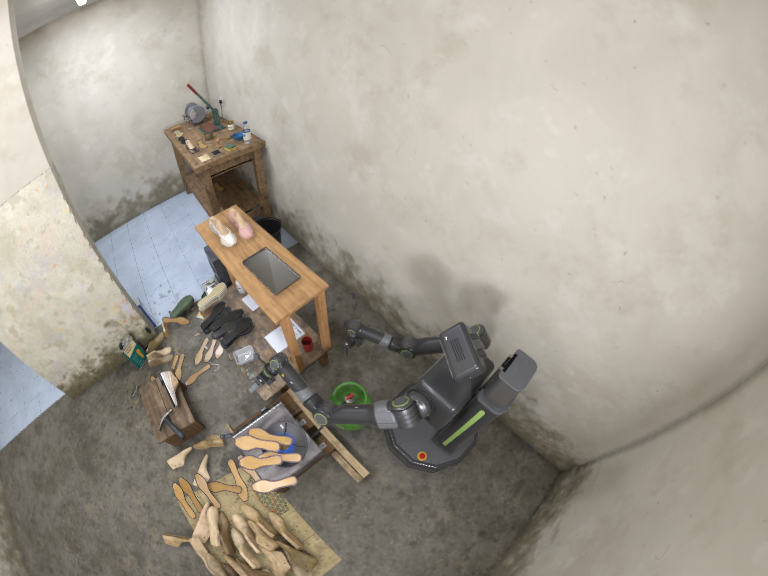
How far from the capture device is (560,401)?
1291 mm

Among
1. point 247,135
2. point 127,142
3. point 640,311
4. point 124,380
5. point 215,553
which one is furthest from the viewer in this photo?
point 127,142

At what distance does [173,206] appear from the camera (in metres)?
2.963

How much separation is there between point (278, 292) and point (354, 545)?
138.8 cm

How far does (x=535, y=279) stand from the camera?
110.4cm

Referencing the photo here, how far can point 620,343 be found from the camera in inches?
35.92

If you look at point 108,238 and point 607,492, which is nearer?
point 607,492

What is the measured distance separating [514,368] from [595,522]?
0.918 m

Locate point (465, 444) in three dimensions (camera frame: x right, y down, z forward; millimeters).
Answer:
(425, 817, 1423)

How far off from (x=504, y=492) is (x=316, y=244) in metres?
2.230

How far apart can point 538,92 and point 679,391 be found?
120.5 cm

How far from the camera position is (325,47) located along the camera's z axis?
1.195 meters

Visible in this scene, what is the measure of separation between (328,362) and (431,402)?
104.9 centimetres

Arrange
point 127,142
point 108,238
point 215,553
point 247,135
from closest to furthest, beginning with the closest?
point 215,553 → point 247,135 → point 127,142 → point 108,238

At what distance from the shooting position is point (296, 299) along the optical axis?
1.257 m

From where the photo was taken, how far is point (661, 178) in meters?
0.570

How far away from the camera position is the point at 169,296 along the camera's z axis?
2.158 m

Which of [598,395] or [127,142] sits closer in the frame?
[598,395]

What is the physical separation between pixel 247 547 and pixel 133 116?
12.689 ft

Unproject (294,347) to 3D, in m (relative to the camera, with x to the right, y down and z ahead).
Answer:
(-0.436, 0.290, 1.433)

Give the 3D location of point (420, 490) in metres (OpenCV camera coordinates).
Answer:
(0.206, 1.144, 1.467)

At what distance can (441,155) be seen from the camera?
1130 millimetres

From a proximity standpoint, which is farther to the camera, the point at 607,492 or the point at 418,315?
the point at 418,315
